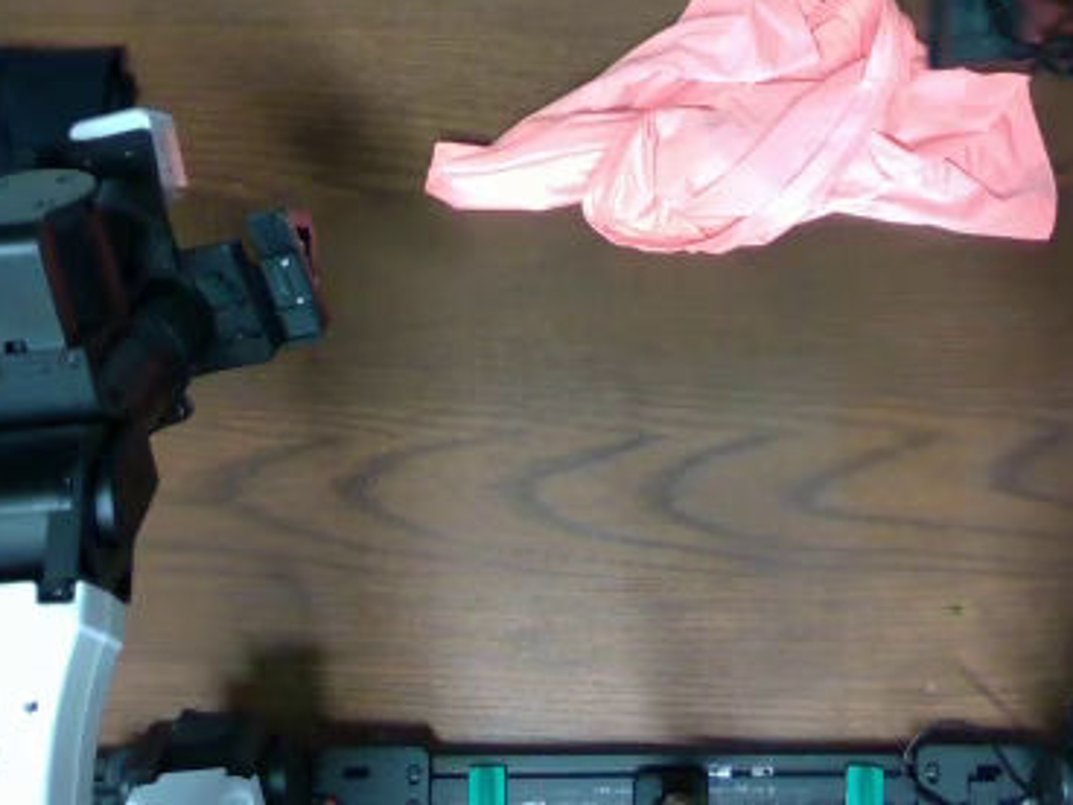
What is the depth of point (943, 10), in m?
0.761
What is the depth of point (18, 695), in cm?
45.0
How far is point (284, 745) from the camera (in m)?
0.713
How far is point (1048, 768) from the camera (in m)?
0.723
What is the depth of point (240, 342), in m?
0.643
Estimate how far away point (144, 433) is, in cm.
52.9
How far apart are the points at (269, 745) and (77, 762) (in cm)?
25.1
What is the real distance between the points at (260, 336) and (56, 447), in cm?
16.1
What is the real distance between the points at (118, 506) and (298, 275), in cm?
18.0
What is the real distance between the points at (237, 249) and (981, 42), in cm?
41.8
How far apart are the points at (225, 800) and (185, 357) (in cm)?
22.5
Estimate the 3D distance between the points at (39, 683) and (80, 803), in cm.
5.1
